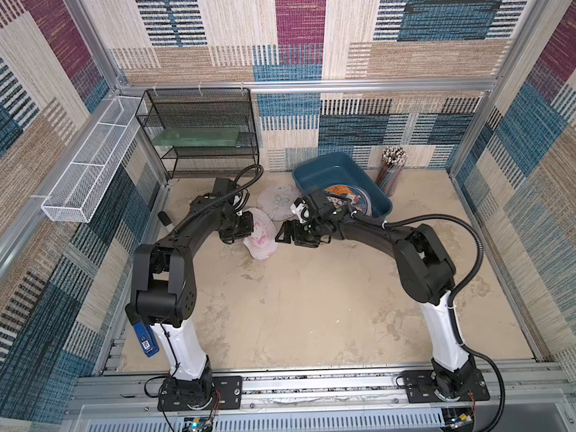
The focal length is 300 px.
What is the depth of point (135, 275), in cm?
50.7
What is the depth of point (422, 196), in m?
1.15
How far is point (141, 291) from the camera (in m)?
0.51
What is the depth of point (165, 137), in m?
1.04
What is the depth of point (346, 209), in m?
0.76
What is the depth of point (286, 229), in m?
0.87
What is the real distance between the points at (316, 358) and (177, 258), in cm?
50.4
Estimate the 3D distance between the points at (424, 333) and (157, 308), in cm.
70.2
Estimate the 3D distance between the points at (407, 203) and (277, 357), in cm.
70.4
